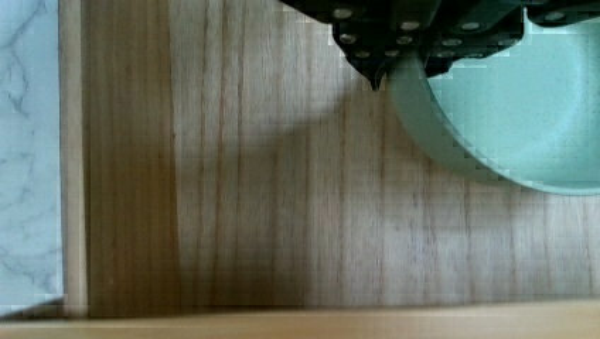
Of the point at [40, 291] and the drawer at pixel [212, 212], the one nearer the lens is the drawer at pixel [212, 212].
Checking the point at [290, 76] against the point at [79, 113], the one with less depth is the point at [79, 113].
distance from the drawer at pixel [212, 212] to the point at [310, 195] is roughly 0.052 m
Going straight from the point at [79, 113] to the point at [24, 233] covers 0.171 m.
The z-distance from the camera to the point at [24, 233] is 0.277 m.
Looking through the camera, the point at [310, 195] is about 0.229 m away.
